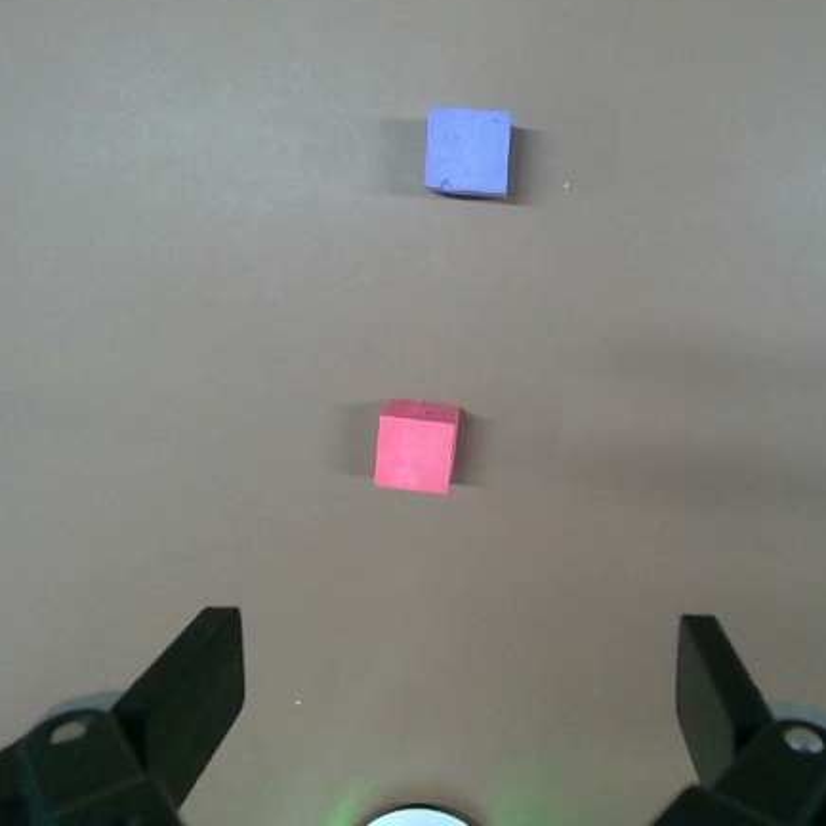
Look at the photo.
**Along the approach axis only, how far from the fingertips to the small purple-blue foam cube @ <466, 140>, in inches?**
About 15.8 inches.

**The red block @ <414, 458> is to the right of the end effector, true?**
No.

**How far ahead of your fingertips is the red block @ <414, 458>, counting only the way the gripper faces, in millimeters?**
About 425 millimeters.

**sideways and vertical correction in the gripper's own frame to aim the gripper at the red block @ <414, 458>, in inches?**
2.5 inches left and 1.6 inches down.

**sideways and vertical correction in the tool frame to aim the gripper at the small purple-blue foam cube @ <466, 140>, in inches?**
0.8 inches left and 8.0 inches up.

